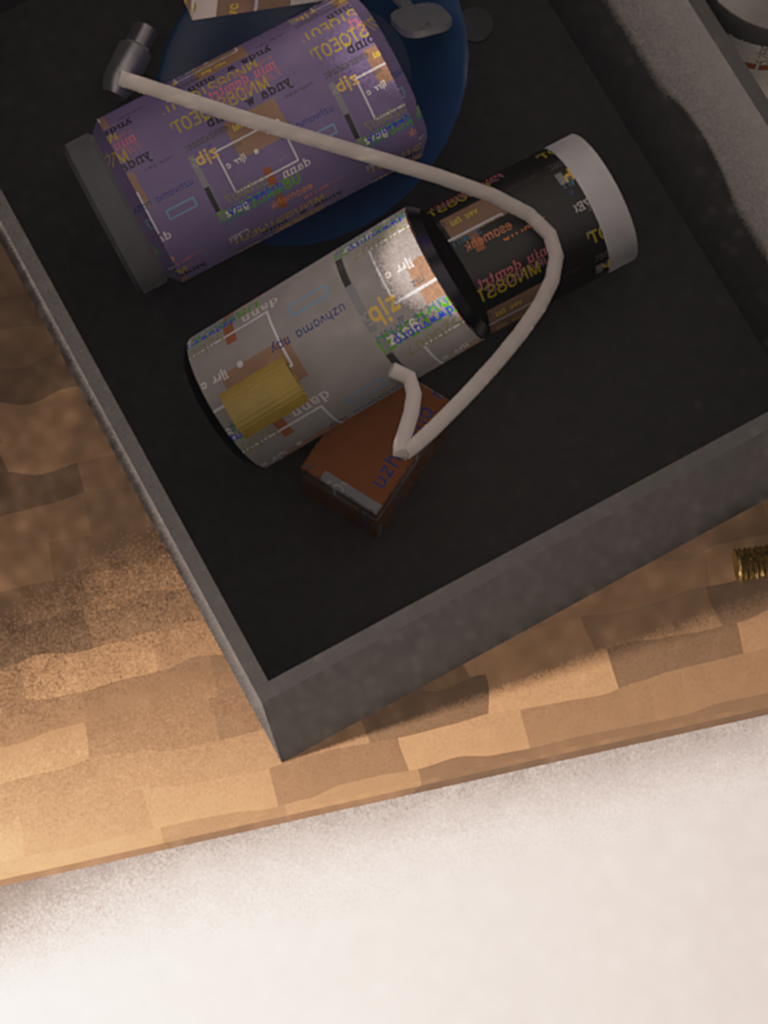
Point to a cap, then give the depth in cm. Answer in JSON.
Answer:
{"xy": [264, 397], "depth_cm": 96.0}

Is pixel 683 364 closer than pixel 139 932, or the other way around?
pixel 683 364

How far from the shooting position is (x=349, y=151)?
1.009 meters

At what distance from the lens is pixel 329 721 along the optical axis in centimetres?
101.3

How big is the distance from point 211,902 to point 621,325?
0.772 metres

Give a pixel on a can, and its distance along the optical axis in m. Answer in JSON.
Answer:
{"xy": [342, 332], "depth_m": 0.975}

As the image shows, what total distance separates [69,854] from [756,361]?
15.54 inches

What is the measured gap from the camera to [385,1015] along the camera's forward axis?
1.705 m

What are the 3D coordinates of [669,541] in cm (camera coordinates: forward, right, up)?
(104.6, 13.0, -1.3)

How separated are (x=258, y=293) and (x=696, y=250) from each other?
211 millimetres

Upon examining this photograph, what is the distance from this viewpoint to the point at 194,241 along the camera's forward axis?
3.334 ft

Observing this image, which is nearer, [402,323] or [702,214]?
[402,323]

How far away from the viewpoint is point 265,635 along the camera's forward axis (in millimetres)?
1063

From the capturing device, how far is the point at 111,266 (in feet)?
3.631

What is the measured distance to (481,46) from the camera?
1.134m

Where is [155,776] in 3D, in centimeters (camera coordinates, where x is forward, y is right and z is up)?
(105.0, -10.4, -12.1)

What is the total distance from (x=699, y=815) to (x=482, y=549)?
0.726 metres

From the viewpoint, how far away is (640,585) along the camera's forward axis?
3.515 feet

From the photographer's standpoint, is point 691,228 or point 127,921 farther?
point 127,921
